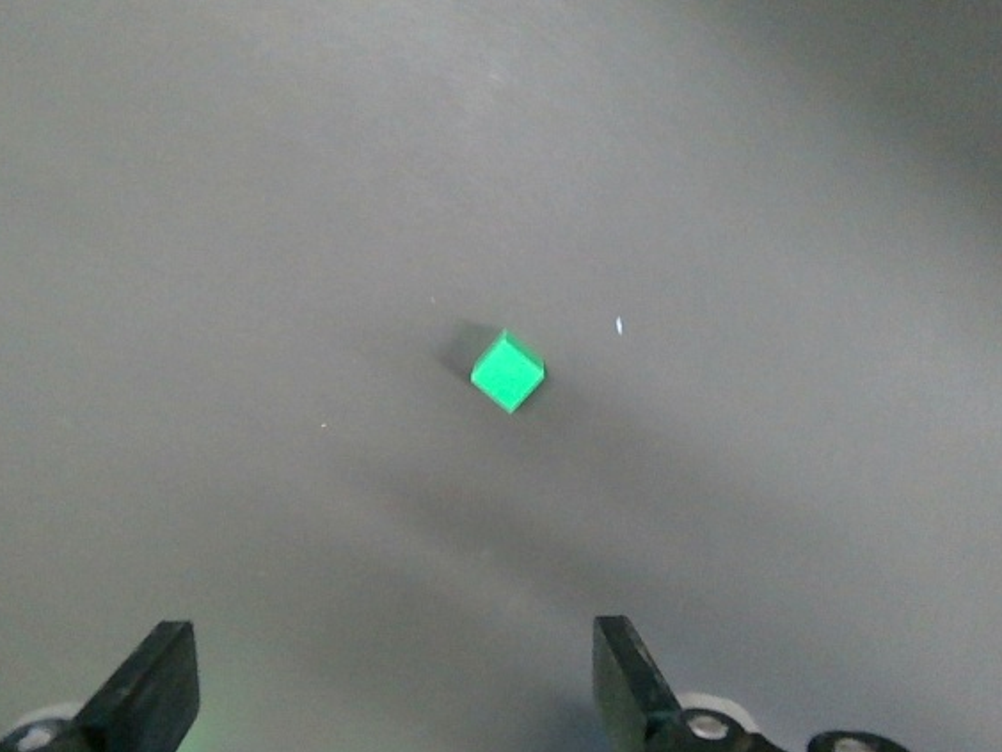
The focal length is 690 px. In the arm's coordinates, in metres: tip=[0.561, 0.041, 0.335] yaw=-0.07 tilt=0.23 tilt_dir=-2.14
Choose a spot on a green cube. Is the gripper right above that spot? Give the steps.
Green cube: at (508, 374)
Spot straight below the gripper: (477, 356)
Gap right in the picture ≈ 0.022 m
Gap up in the picture ≈ -0.010 m
Picture right, in the arm's axes = (cos(yaw), sin(yaw)) = (cos(-0.07), sin(-0.07)) = (0.998, -0.070)
Picture up, in the arm's axes = (-sin(yaw), cos(yaw)) = (0.070, 0.998)
Move = gap right × picture right + gap up × picture up = 0.022 × (0.998, -0.070) + (-0.010) × (0.070, 0.998) = (0.021, -0.012) m
New position = tip + move = (0.561, 0.041) + (0.021, -0.012) = (0.582, 0.029) m
Distance to move = √(0.021² + (-0.012)²) = 0.024 m
Lined up (within 0.02 m)? 0.024 ≥ 0.02, so no
